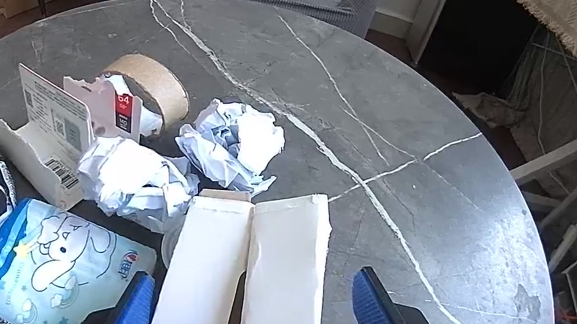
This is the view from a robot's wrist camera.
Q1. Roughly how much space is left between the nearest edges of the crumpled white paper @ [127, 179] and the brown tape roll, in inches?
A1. about 1.2 in

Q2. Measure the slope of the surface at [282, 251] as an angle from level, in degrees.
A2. about 21°

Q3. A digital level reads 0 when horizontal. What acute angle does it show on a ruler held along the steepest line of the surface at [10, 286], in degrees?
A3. about 9°

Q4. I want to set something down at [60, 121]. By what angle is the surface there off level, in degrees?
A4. about 79°

